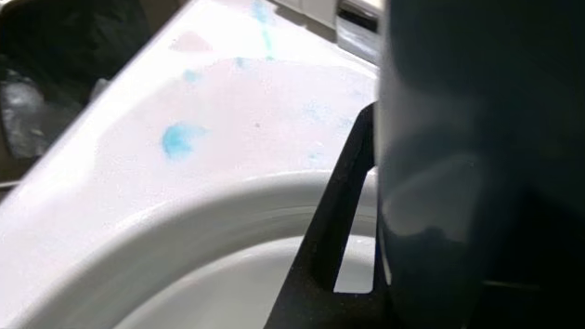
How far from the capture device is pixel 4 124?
1.660 feet

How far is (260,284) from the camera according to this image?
332 mm

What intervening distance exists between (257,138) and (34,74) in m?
0.38

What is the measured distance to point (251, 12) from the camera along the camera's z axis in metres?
0.33

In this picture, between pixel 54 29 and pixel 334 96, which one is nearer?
pixel 334 96

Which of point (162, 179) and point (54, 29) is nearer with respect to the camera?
point (162, 179)

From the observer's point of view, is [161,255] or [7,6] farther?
[7,6]

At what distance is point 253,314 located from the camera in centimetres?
34.1

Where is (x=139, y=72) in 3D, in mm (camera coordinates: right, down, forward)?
(-76, -48, 322)

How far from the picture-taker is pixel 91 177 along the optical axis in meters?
0.29

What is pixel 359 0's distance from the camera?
0.889ft

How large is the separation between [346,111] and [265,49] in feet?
0.20

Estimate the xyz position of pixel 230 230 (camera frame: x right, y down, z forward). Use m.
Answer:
(-0.029, 0.033, 0.305)

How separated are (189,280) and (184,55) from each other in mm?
117

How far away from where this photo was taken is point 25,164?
0.47 meters

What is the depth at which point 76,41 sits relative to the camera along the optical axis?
624 millimetres

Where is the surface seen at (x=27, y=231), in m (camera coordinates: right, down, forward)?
(-0.115, 0.029, 0.286)

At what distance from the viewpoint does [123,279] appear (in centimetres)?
29.6

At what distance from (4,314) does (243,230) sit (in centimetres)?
10.6

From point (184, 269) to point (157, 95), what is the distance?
3.49 inches

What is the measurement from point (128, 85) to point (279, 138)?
8.8 centimetres
